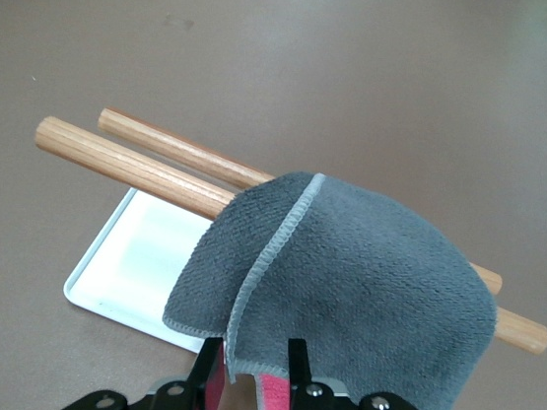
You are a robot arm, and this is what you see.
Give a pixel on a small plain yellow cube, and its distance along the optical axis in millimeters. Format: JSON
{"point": null, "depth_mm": null}

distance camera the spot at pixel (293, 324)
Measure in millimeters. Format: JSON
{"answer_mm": 156}

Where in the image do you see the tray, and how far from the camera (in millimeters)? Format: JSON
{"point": [127, 274], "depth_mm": 264}

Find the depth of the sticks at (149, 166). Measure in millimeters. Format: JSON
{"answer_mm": 161}

